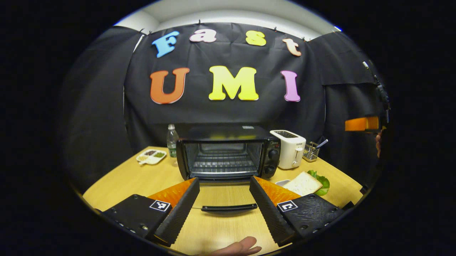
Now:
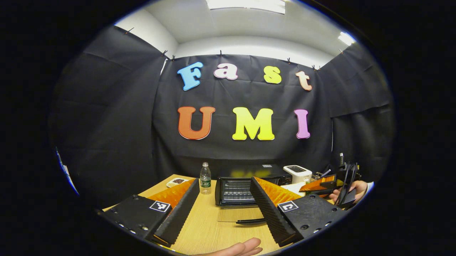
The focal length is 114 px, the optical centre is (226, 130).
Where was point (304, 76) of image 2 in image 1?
[292, 43]
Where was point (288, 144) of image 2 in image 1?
[274, 105]
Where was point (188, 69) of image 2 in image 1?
[163, 38]
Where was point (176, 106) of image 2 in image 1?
[148, 73]
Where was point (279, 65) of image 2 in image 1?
[263, 31]
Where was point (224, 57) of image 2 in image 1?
[202, 25]
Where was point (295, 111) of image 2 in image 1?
[282, 72]
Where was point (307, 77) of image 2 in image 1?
[295, 44]
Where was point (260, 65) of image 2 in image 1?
[242, 30]
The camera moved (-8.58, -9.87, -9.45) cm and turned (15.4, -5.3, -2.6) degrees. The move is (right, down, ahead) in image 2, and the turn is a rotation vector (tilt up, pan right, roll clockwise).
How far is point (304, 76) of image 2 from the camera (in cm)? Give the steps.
In image 1: (292, 43)
Lens distortion: too large to triangulate
Estimated depth ≈ 87.6 cm
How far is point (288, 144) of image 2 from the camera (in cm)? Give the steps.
In image 1: (274, 105)
Lens distortion: too large to triangulate
Estimated depth ≈ 80.1 cm
